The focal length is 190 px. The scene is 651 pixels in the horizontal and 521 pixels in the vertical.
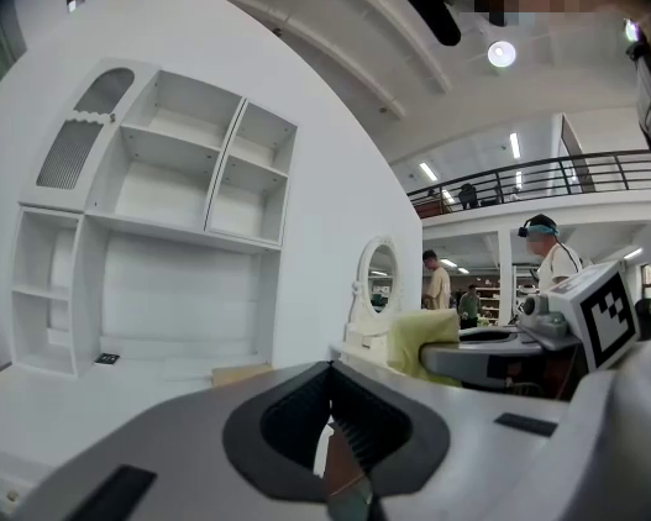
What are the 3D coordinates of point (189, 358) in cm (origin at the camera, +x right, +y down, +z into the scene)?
(-58.0, 41.1, 62.6)

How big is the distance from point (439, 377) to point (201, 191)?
995 millimetres

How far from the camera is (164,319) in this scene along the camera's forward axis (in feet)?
2.037

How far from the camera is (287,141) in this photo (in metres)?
0.884

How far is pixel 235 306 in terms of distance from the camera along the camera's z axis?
82.6 centimetres

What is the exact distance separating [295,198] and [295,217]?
12.3cm

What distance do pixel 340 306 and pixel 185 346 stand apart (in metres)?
0.924

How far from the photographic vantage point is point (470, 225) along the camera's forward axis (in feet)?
12.066

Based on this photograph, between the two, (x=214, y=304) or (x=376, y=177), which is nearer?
(x=214, y=304)

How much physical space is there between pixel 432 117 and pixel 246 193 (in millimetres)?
5964

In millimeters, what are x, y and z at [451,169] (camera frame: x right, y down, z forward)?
(3886, -2869, 4864)

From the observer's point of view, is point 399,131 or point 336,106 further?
point 399,131

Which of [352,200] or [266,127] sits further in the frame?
[352,200]

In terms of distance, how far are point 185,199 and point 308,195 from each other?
685 mm

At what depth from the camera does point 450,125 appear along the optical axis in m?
3.850

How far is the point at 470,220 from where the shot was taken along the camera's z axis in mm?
3673

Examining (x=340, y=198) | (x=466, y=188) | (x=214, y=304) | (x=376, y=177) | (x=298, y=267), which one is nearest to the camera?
(x=214, y=304)

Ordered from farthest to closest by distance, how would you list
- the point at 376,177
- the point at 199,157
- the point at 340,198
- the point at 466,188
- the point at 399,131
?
the point at 399,131 → the point at 466,188 → the point at 376,177 → the point at 340,198 → the point at 199,157

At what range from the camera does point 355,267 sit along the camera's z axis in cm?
136.7

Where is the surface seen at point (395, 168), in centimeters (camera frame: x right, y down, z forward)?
(224.2, -297.4, 547.8)

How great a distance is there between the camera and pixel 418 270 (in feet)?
6.852

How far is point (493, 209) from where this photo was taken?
3.229m

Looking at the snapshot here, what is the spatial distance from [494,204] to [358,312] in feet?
15.722
